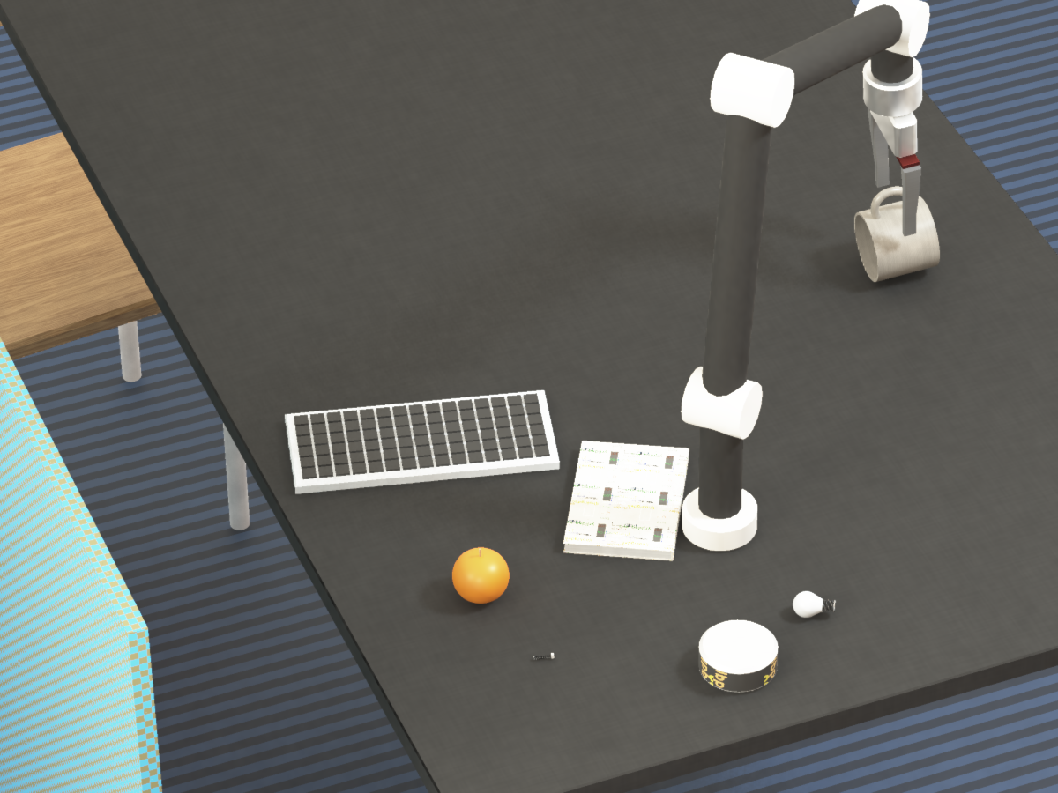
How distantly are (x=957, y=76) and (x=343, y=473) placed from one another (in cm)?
242.6

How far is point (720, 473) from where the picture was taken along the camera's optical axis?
5072 millimetres

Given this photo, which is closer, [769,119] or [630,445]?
[769,119]

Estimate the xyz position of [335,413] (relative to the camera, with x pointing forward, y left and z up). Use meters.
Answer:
(5.294, 0.222, -0.020)

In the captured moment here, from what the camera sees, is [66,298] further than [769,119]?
Yes

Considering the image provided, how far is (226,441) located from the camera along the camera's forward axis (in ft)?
21.164

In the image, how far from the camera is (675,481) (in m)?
5.197

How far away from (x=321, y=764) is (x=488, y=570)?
121.0cm

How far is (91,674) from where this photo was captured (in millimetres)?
4689

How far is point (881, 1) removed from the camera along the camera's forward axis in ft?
17.147

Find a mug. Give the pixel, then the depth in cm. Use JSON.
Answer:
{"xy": [890, 240], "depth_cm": 543.8}

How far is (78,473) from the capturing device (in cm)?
664.9

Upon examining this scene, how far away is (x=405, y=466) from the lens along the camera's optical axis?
17.124 ft

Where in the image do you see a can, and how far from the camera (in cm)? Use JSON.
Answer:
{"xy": [738, 655], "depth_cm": 494.1}

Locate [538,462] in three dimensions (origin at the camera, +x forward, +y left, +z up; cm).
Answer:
(522.8, -1.0, -7.4)

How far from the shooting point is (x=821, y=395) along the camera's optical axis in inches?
210.06

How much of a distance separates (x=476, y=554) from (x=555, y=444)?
0.259m

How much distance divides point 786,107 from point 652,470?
0.542m
